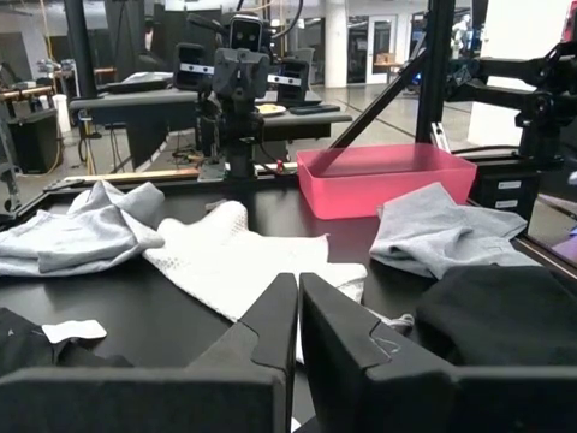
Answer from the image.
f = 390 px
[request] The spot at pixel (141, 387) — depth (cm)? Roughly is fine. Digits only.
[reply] 3
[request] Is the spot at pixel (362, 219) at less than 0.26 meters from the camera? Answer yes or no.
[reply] no
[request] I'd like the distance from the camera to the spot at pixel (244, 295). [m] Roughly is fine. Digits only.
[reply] 0.40
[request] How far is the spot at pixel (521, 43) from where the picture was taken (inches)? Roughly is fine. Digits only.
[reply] 152
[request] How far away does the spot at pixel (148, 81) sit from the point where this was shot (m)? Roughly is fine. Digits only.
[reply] 1.27
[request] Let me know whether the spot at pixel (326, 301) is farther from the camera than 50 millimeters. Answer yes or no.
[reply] yes
